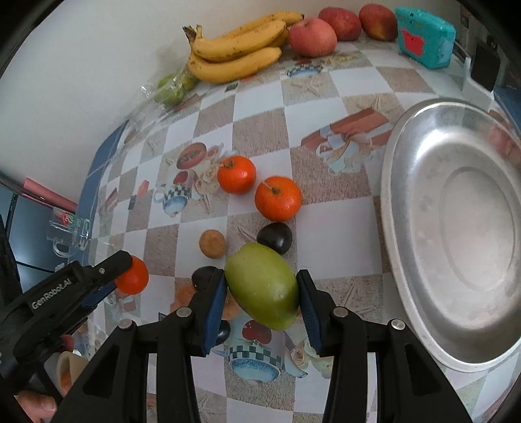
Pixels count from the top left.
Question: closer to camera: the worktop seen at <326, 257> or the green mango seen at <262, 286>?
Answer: green mango

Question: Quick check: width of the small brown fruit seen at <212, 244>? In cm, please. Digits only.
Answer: 2.4

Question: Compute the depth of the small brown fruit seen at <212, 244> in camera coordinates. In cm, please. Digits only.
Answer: 16.6

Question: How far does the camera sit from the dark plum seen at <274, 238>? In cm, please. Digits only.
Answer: 14.6

